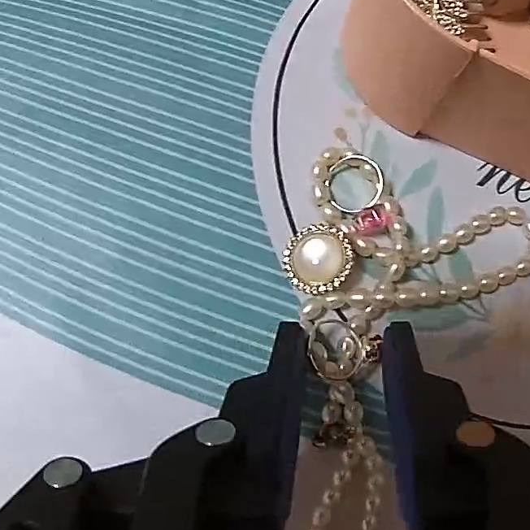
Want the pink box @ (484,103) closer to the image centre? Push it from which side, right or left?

Right.

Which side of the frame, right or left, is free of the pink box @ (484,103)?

Left.

